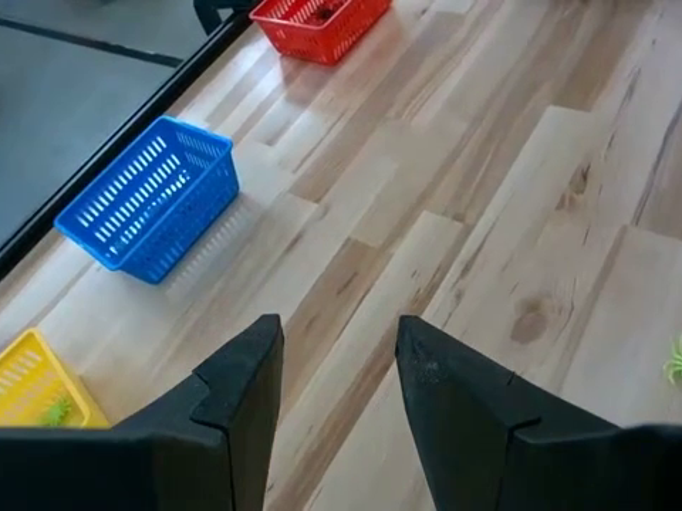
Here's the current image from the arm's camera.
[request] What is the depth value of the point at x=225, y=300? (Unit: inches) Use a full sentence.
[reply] The depth of the point at x=225, y=300 is 15.1 in.
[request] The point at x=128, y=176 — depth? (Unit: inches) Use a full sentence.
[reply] The distance between the lens and the point at x=128, y=176 is 17.6 in.
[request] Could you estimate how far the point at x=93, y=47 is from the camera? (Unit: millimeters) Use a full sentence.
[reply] Measured from the camera, the point at x=93, y=47 is 2727 mm away.
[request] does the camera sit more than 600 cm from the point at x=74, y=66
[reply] No.
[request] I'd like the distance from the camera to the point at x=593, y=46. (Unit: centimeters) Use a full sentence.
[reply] Measured from the camera, the point at x=593, y=46 is 44.4 cm away.
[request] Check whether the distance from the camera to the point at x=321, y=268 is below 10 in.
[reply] No.
